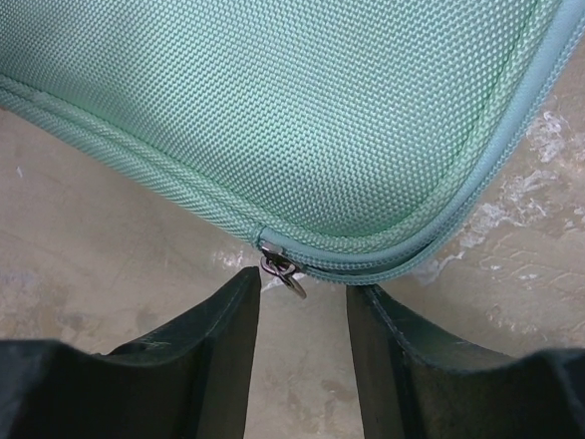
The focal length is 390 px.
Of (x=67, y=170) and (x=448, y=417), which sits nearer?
(x=448, y=417)

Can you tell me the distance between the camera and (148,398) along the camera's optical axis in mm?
51

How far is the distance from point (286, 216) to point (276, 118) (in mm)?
28

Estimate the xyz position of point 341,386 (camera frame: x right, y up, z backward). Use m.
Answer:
(0.026, -0.088, -0.204)

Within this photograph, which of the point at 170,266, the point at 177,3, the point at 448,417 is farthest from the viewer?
the point at 170,266

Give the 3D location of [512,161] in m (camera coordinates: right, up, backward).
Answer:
(0.101, 0.027, -0.175)

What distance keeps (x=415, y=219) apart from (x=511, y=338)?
0.117 metres

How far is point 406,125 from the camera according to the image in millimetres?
105

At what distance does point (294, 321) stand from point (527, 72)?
157mm

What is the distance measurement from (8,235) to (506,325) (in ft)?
1.011

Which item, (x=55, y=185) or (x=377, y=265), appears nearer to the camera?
(x=377, y=265)

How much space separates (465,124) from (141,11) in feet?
0.332

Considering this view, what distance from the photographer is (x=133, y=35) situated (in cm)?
12.2

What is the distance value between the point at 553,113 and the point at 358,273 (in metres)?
0.127

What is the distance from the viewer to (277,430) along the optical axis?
0.709 feet

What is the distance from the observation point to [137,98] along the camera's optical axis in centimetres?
12.4

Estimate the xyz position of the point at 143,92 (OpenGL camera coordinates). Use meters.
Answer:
(-0.046, 0.039, -0.123)

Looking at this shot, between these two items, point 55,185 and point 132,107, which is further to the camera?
point 55,185

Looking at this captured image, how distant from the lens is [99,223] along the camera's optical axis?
0.245 meters

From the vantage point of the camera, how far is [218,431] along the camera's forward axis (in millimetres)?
80

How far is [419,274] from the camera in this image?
19.0cm

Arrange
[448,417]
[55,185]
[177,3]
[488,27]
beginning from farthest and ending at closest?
[55,185] → [177,3] → [488,27] → [448,417]

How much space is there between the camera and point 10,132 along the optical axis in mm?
262
